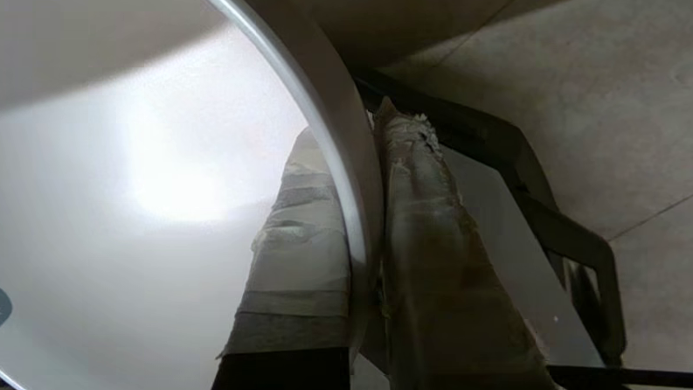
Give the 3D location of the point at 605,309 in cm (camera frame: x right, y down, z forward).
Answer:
(24.8, 11.0, 55.9)

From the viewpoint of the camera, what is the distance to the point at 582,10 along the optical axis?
1.992 feet

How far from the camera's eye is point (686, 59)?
613 millimetres

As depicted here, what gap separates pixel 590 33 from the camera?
620mm

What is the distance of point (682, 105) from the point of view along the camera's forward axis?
642 mm

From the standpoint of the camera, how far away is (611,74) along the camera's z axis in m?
0.640

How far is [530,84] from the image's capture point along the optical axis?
667 mm

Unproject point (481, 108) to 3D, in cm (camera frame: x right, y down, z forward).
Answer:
(16.5, -10.7, 69.7)

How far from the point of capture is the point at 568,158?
711 millimetres

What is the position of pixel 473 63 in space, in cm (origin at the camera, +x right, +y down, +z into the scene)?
(15.0, -15.7, 66.8)

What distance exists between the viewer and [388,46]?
2.227 ft

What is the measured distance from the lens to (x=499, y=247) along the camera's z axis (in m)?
0.518
